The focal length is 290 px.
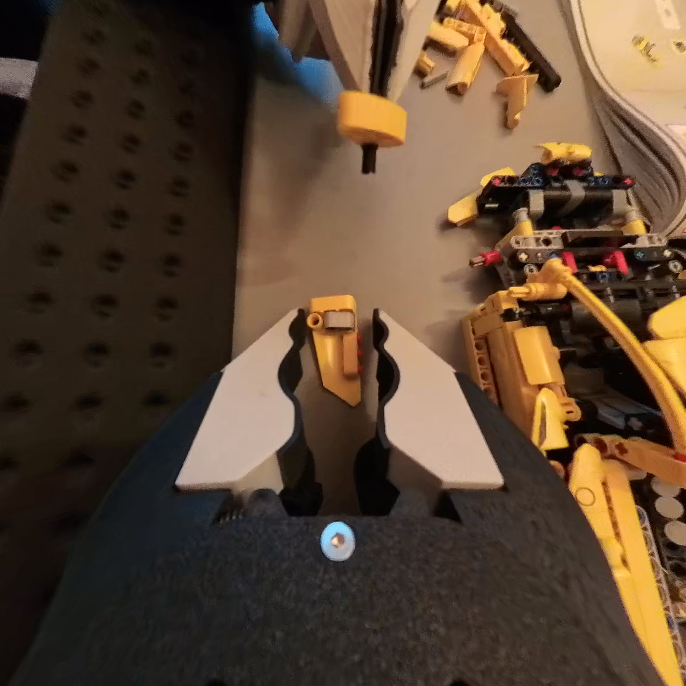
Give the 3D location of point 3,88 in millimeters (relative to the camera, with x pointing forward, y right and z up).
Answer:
(243, -286, 215)

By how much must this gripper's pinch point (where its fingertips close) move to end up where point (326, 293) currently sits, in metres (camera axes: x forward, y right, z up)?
(0.008, -0.008, 0.012)

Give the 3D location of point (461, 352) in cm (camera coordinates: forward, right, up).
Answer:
(15.9, 6.5, -0.5)

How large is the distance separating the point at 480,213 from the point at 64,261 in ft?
0.690

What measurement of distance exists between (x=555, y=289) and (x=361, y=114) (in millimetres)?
103

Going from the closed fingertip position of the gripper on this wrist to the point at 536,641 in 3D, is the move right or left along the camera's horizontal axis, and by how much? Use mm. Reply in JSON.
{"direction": "right", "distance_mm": 27}

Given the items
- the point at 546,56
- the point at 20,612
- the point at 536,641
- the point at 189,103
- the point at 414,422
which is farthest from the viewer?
the point at 546,56

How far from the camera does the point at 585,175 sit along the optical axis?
0.161 m

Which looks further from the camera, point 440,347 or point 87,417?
point 440,347

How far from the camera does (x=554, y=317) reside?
11.7 cm

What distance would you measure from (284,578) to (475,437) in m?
0.052

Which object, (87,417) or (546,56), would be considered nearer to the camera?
(87,417)

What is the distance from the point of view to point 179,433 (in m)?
0.074

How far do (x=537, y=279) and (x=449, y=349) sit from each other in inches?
2.05

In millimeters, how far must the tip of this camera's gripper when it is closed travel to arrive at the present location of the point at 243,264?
62

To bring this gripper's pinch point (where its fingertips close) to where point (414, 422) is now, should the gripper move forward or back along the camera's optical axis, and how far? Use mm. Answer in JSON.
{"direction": "back", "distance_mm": 76}

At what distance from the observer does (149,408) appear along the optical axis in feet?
0.391

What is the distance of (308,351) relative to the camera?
152 millimetres

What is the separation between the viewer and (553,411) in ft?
0.364

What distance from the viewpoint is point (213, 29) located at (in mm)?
169

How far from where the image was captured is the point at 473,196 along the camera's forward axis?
0.573ft

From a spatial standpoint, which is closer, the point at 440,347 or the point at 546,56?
the point at 440,347

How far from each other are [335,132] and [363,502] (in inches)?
8.55

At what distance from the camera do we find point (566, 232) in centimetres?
14.4

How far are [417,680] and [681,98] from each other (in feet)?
1.156

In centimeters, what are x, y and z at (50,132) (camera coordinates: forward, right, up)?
(13.7, -13.9, 10.0)

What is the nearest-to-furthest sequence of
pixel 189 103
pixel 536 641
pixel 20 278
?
pixel 536 641
pixel 20 278
pixel 189 103
